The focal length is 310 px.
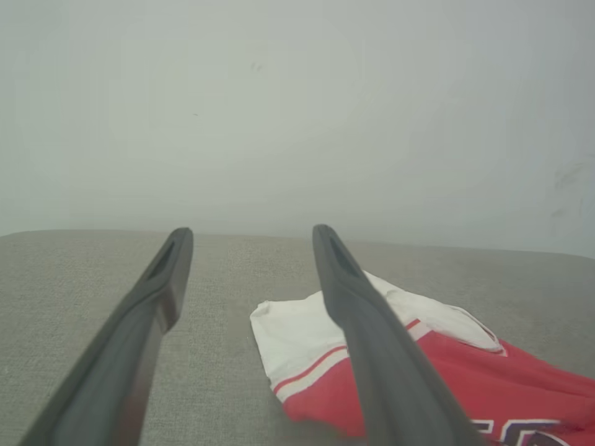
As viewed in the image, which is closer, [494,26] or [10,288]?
[10,288]

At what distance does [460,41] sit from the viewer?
1.880 feet

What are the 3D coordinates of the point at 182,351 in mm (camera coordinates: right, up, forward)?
(-101, -113, 260)

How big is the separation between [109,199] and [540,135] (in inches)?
36.67

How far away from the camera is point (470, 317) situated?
1.059 ft

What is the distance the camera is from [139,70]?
501 millimetres

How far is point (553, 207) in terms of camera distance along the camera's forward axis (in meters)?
0.777

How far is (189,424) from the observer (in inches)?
8.24

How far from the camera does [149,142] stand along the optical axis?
1.824ft

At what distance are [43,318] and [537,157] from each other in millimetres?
924

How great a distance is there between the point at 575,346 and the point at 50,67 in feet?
2.781

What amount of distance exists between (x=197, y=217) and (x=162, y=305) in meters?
0.592

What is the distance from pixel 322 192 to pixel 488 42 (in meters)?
0.419

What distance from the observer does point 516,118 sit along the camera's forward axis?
65.8 cm

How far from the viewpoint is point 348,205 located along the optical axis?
680 millimetres

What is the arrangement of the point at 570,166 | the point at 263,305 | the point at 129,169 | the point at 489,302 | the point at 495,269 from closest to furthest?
the point at 263,305 → the point at 489,302 → the point at 495,269 → the point at 129,169 → the point at 570,166

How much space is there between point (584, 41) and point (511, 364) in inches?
27.64

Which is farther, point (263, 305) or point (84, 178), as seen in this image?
point (84, 178)

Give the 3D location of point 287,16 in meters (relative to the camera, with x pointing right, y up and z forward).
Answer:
(-0.016, 0.356, 0.507)

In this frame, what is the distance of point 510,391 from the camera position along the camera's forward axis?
25.0 centimetres

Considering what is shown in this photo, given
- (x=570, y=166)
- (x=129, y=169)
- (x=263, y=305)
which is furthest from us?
(x=570, y=166)

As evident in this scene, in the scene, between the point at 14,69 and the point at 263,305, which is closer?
the point at 263,305

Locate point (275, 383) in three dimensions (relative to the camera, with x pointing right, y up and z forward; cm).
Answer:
(-1.8, -12.7, 24.2)
